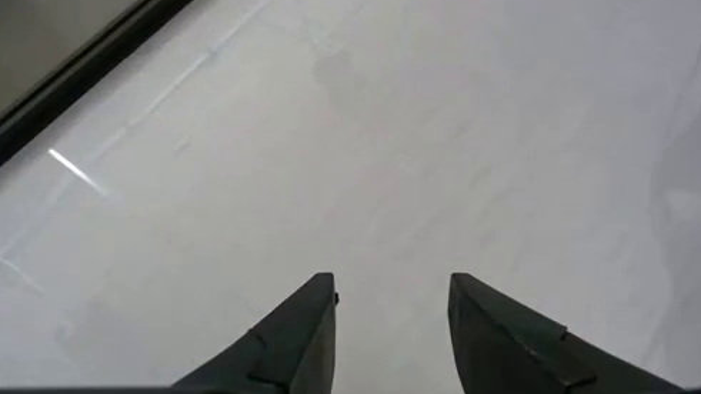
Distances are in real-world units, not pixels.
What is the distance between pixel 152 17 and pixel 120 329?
250 mm

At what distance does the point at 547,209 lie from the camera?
0.253 m

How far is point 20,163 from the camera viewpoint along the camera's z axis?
1.080ft

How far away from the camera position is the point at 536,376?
6.4cm

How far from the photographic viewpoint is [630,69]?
0.293m

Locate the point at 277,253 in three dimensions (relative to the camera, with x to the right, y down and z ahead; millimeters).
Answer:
(-41, 32, 264)

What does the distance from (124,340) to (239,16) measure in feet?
0.839

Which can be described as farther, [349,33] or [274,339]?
[349,33]

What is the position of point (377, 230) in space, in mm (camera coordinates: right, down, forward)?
(16, 19, 262)

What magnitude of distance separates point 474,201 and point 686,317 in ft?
0.381

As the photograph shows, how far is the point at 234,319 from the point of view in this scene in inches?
9.75

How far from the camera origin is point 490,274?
23.9cm

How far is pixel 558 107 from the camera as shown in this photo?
0.938 ft

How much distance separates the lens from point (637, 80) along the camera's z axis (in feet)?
0.945

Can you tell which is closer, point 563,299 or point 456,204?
point 563,299

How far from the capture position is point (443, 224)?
258mm

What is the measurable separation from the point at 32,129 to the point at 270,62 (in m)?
0.179

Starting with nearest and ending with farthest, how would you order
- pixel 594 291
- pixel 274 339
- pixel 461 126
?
pixel 274 339, pixel 594 291, pixel 461 126

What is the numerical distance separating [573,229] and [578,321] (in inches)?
2.00

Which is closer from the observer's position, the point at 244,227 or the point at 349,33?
the point at 244,227

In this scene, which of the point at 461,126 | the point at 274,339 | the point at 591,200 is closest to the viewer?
the point at 274,339

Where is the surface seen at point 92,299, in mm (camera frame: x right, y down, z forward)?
(-150, 59, 266)

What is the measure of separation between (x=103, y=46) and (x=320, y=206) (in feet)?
0.732
